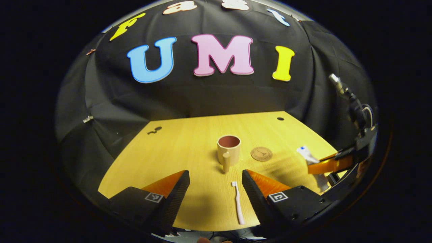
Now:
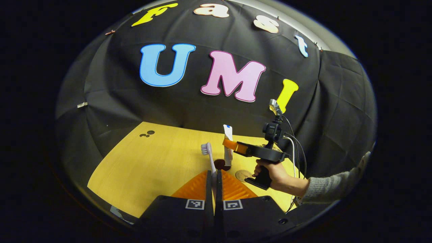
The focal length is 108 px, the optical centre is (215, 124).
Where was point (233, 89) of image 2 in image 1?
[226, 64]
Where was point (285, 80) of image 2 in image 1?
[277, 47]
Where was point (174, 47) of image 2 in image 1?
[156, 44]
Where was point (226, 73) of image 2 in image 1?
[214, 51]
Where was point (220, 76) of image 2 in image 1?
[209, 55]
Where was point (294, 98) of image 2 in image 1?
[294, 63]
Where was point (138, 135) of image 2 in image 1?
[145, 133]
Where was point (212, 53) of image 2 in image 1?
[193, 38]
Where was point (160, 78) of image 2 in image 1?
[153, 74]
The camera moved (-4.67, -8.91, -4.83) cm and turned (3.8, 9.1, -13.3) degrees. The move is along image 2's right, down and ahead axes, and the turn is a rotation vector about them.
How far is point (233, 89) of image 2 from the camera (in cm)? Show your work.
In image 1: (226, 64)
Lens distortion: too large to triangulate
Depth ≈ 61.5 cm
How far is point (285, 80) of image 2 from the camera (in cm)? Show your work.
In image 1: (277, 47)
Lens distortion: too large to triangulate
Depth ≈ 59.7 cm
